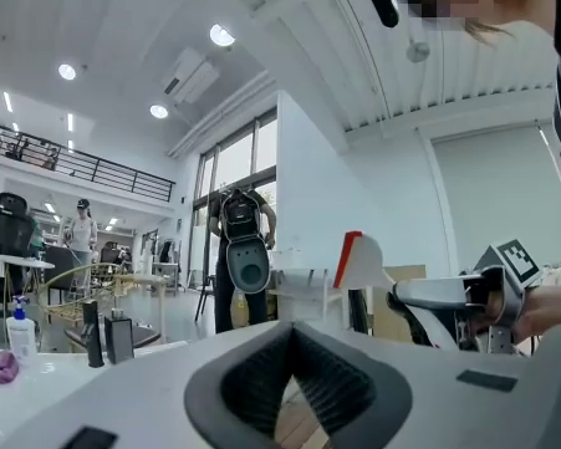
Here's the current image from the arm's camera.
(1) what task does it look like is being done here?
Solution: not clear, maybe recording hand-held gripper demos
(2) What depth does the camera see the point at <268, 70> at?
Solution: 1.3 m
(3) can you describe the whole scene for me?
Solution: it's a big white room with tall windows, ceiling lights and an upper level with a dark railing. a person in dark clothes stands near the windows, and another in a light top and dark cap is farther back on the left. grey gripper parts fill the bottom of the view, and someone's arm with a device strapped to it reaches in from the right.
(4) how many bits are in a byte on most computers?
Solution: eight
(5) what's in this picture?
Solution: a wide, low view of a bright, high-ceilinged workspace with people standing around, a pump bottle on a white surface, and grey gripper parts up close.
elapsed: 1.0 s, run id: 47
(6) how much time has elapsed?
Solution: 1.0 s
